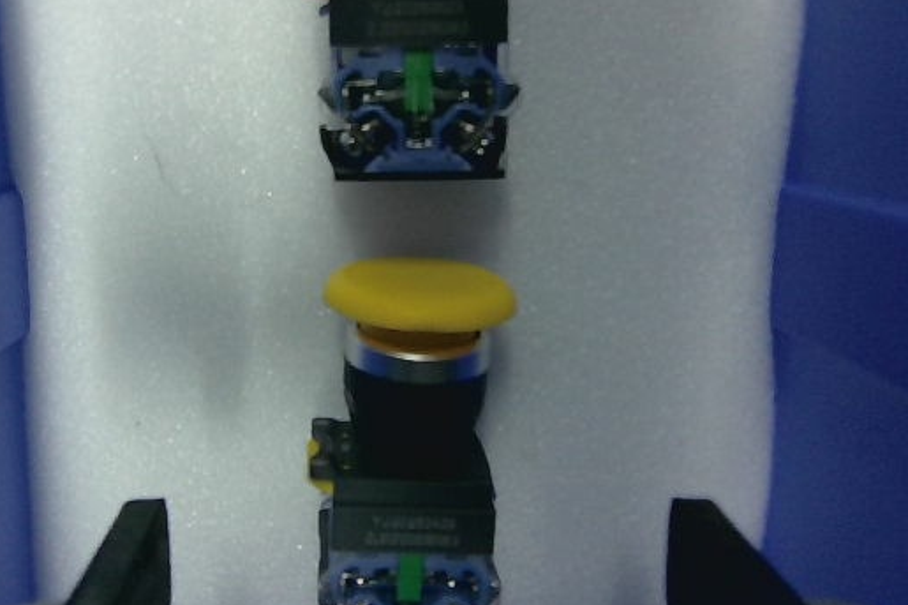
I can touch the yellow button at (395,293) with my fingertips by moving 1 cm left, 4 cm up and 0 cm forward.
